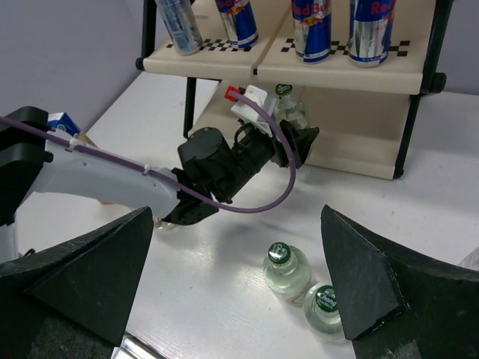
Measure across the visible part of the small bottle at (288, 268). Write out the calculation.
Physical size ≈ 6.9 cm
Opposite edges: (277, 296), (297, 249)
Size in pixels = √((297 − 277)² + (296 − 249)²) = 51 px
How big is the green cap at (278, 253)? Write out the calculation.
Physical size ≈ 2.6 cm
Opposite edges: (268, 253), (290, 253)
Size in pixels = 290 − 268 = 22 px
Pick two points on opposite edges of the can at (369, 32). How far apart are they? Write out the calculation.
Physical size ≈ 5.1 cm
Opposite edges: (350, 32), (391, 34)
Size in pixels = √((391 − 350)² + (34 − 32)²) = 41 px
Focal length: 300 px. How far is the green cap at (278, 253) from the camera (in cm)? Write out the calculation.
Distance from the camera = focal length × physical size / size in pixels = 300 × 2.6 / 22 = 35.5 cm
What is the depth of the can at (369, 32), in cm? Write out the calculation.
Distance from the camera = focal length × physical size / size in pixels = 300 × 5.1 / 41 = 37.3 cm
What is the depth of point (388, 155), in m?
0.548
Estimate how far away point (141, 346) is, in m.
0.486
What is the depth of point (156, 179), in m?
0.405
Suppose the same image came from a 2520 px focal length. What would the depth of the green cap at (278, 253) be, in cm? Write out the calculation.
Distance from the camera = focal length × physical size / size in pixels = 2520 × 2.6 / 22 = 297.8 cm
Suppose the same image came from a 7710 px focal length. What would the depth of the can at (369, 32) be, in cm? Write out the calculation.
Distance from the camera = focal length × physical size / size in pixels = 7710 × 5.1 / 41 = 959.0 cm
